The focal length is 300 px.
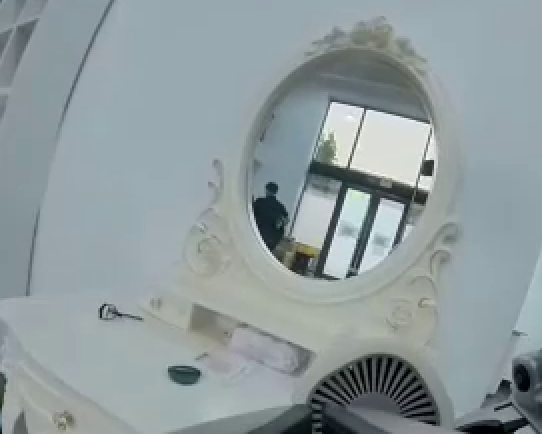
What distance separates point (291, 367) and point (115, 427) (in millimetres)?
345

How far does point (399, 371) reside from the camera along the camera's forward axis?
11.3 cm

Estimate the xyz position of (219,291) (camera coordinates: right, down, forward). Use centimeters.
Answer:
(-13.1, 18.1, 73.1)

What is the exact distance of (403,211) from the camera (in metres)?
0.664

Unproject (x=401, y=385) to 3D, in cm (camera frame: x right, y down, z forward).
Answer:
(5.6, 7.3, 11.0)

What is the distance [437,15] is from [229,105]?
599 mm

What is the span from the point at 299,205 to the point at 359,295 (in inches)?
10.77

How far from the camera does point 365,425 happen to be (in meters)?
0.082

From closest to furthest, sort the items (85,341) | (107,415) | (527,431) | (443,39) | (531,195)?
(527,431) < (107,415) < (85,341) < (531,195) < (443,39)

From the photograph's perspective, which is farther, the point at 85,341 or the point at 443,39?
the point at 443,39

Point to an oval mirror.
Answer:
(345, 187)

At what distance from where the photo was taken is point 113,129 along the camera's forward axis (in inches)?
40.22

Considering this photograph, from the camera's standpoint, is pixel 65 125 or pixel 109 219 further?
pixel 65 125

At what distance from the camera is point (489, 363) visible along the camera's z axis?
0.527m

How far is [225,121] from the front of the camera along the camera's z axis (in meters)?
0.828

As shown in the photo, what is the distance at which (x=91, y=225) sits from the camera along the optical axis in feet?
3.330

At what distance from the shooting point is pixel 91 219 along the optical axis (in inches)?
40.05

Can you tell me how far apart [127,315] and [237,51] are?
0.763m
